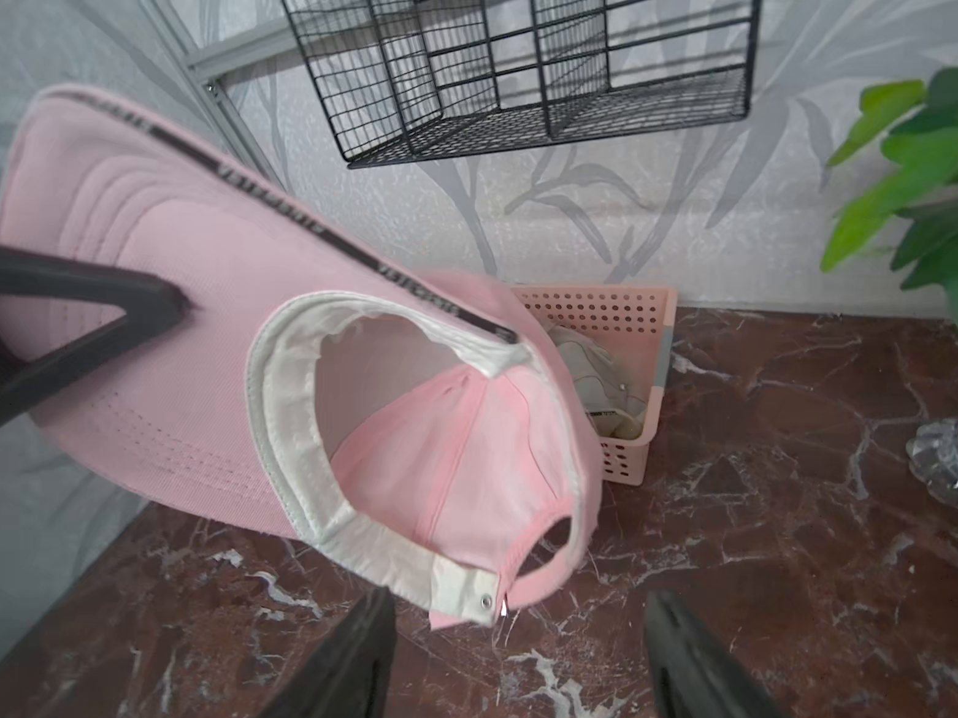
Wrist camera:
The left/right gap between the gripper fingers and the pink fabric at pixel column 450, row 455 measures 4.0 centimetres to the left.
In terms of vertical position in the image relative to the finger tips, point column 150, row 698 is further down.
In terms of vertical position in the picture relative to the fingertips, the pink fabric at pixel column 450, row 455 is further up.
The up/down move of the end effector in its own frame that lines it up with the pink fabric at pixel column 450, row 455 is 5.9 centimetres down.
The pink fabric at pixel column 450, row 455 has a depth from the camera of 23.7 centimetres.
